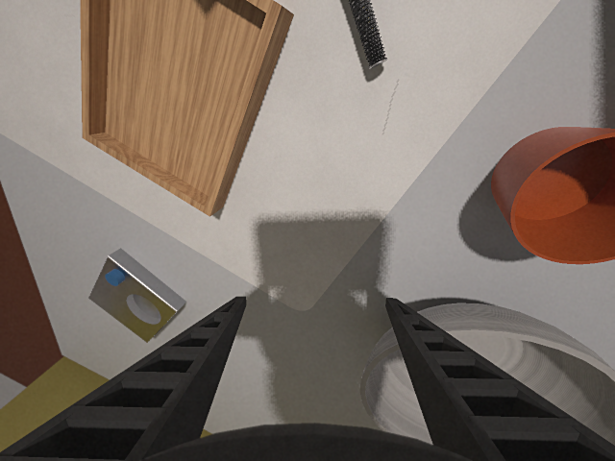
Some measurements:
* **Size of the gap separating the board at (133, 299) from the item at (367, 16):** 224 millimetres
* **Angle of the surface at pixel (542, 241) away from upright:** 5°
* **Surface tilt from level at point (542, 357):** 40°
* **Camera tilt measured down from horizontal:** 57°
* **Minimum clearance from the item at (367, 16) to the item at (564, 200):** 65 millimetres
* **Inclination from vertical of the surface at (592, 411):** 20°
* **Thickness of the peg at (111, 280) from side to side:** 13 millimetres
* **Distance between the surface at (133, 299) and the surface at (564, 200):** 315 millimetres
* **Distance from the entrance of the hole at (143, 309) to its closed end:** 7 millimetres
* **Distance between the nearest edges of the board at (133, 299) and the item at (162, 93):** 96 millimetres
